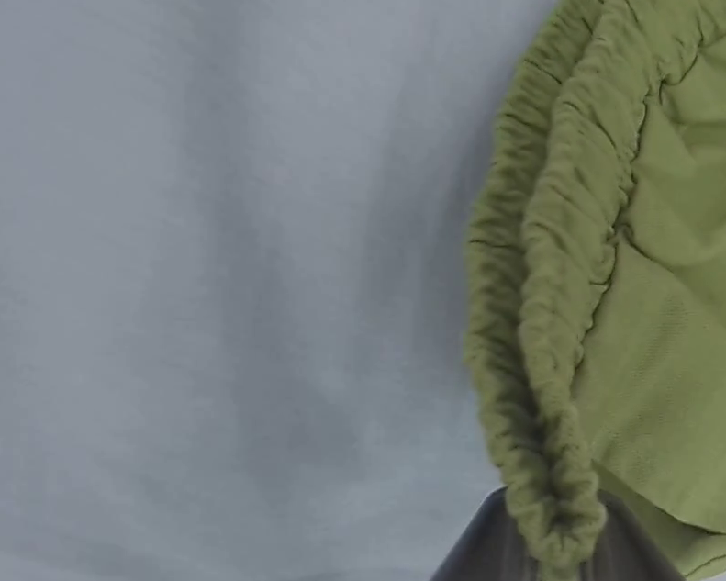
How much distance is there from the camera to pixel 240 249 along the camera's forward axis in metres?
0.09

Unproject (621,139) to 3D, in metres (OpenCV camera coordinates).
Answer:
(0.054, -0.033, 0.088)

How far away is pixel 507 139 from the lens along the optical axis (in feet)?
0.31

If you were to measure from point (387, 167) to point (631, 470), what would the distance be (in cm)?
8.6

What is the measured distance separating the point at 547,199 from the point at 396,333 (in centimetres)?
4.0

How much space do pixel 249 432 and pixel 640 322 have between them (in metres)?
0.08

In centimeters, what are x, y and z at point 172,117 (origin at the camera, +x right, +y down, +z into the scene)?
(-3.2, -2.7, 7.8)

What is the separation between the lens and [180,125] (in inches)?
3.09

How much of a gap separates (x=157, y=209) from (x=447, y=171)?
55 mm

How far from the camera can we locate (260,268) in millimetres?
87

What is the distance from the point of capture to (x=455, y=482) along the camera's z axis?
0.11 m

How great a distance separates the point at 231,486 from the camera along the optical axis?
0.09 meters

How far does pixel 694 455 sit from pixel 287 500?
0.302ft

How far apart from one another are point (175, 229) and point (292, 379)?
0.03 m

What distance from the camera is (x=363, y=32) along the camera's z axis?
0.286ft

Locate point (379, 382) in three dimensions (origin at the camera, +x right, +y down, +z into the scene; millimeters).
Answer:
(3, 18, 98)

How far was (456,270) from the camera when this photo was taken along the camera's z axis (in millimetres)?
101

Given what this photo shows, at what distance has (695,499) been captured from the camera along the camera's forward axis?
96 millimetres
